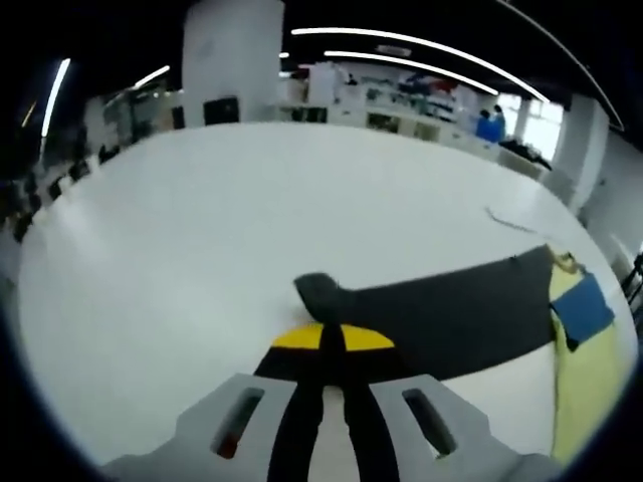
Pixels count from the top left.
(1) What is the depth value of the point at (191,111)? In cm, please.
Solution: 190.3cm
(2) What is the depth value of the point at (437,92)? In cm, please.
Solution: 423.2cm
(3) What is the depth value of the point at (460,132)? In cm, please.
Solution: 172.3cm
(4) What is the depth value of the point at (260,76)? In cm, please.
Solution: 204.6cm
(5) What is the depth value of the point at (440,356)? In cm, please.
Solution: 13.3cm
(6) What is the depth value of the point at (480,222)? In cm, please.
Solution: 30.7cm
